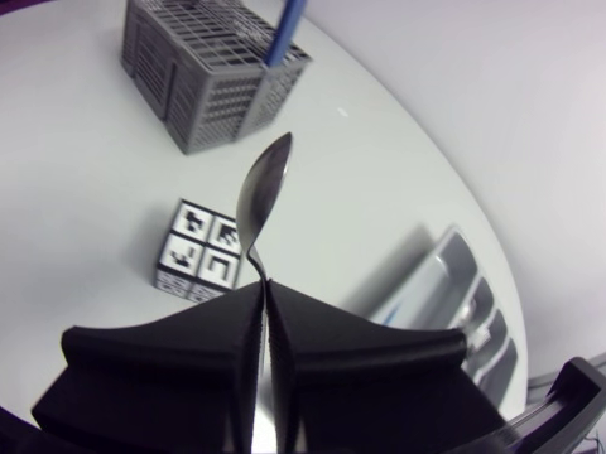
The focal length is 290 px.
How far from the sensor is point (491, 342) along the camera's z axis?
1.225 feet

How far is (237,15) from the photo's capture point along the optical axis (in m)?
0.278

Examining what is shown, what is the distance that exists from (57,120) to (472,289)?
585mm

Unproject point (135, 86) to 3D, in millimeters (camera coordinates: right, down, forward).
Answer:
(-218, -187, 300)

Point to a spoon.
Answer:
(259, 201)

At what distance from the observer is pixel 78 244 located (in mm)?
200

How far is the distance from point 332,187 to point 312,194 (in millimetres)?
39

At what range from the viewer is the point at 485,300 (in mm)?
384

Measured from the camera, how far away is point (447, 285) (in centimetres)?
41.0

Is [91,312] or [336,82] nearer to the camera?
[91,312]

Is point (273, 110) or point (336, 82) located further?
point (336, 82)

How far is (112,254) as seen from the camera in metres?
0.214

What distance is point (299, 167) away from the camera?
372mm

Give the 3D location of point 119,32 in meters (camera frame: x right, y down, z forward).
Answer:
(-0.305, -0.336, 0.331)

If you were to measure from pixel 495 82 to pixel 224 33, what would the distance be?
1.953 ft

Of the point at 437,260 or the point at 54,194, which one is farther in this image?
the point at 437,260

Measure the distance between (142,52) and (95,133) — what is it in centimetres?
11.2

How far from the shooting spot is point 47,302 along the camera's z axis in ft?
0.538
